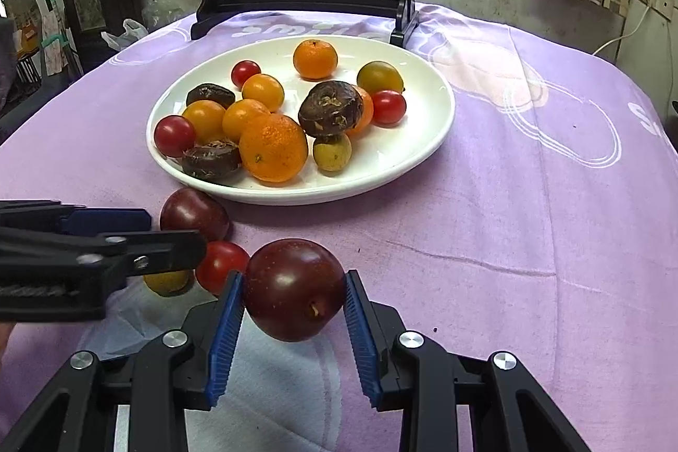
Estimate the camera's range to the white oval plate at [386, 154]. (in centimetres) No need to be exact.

22

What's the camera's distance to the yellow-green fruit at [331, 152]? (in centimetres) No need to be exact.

20

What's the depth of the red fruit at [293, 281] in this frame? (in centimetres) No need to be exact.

10

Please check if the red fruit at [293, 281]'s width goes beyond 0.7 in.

Yes

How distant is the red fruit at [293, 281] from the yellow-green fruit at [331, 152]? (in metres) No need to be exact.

0.12

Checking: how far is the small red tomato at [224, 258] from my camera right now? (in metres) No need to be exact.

0.16

